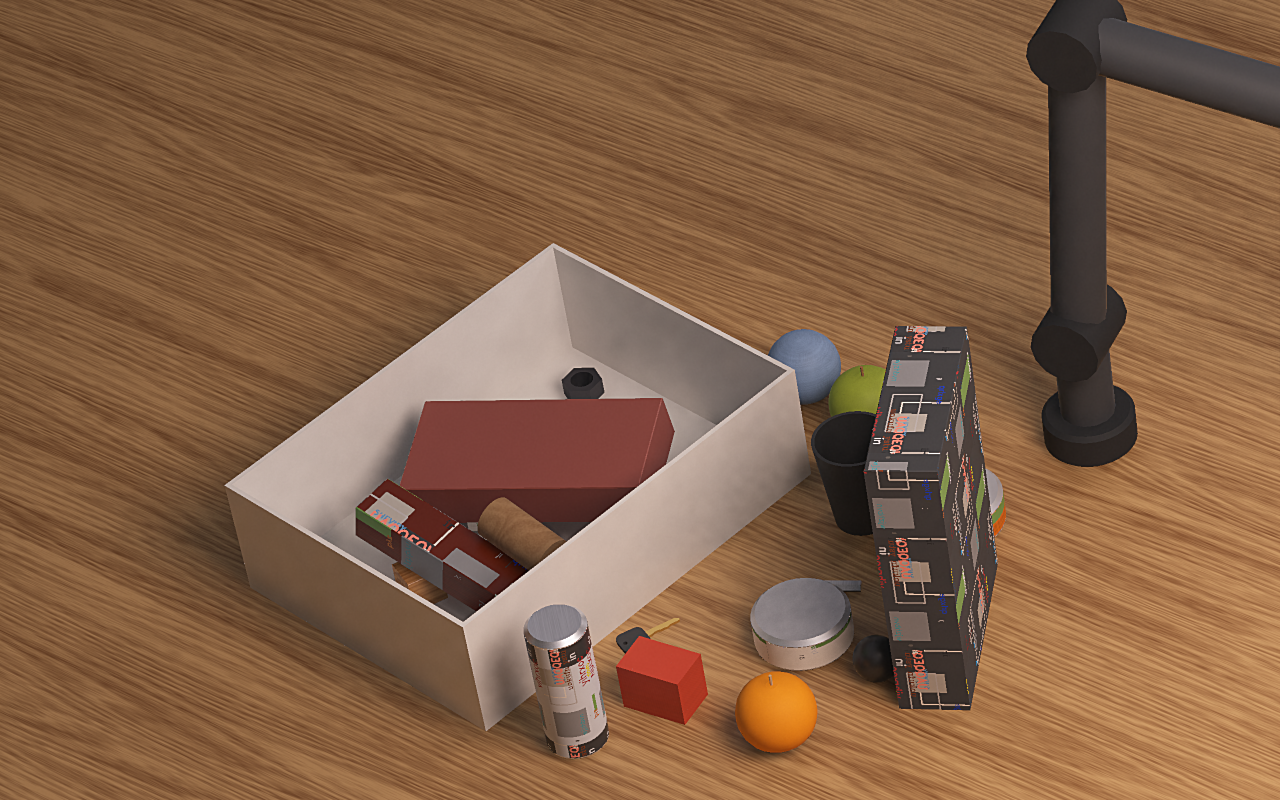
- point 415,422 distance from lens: 16 feet
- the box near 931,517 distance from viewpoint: 14 feet
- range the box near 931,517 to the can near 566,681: 1 foot
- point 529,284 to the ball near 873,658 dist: 2 feet
